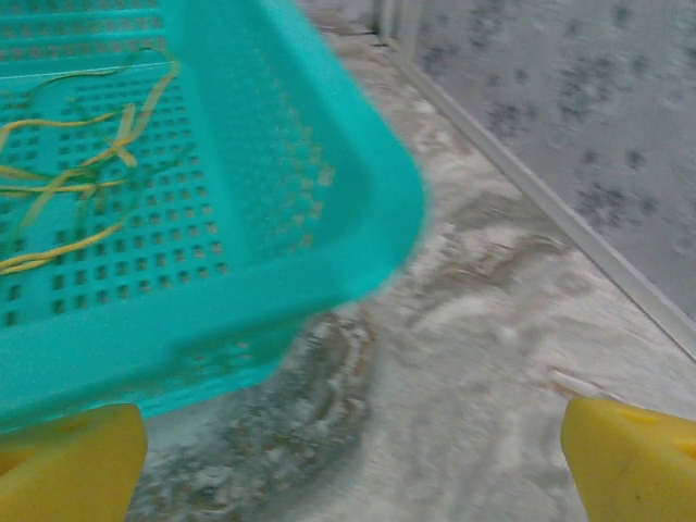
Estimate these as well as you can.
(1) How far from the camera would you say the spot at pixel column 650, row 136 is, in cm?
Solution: 25.9 cm
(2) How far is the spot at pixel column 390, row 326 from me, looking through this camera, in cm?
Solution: 19.6 cm
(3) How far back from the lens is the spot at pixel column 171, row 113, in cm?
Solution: 29.0 cm
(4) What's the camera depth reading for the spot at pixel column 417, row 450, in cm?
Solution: 16.2 cm
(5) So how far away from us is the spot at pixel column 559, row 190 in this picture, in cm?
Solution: 33.3 cm
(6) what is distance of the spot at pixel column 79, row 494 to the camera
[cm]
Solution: 7.4 cm
